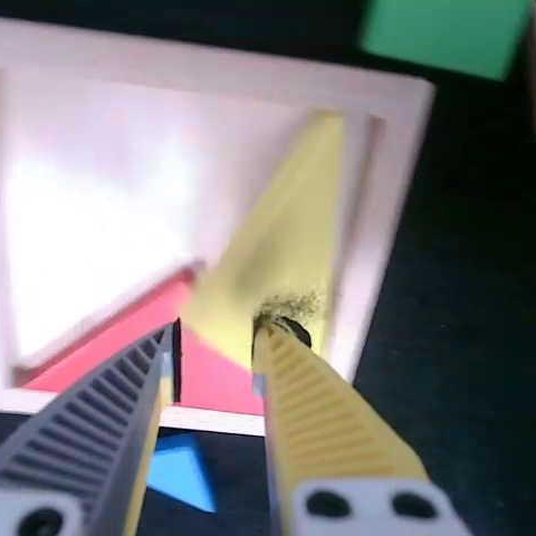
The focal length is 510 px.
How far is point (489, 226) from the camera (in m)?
0.148
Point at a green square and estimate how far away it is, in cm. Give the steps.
Pixel: (465, 36)
Edges: (362, 39), (518, 39)
Apparent size = 518 - 362 = 156 px
True size ≈ 3.7 cm
Depth = focal length * true size / apparent size = 510 * 3.7 / 156 = 12.1 cm
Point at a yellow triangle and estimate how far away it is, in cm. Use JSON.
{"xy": [276, 265], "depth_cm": 14.9}
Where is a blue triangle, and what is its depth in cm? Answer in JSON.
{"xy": [176, 471], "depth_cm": 18.3}
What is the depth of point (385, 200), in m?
0.141
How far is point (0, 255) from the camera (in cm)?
14.6
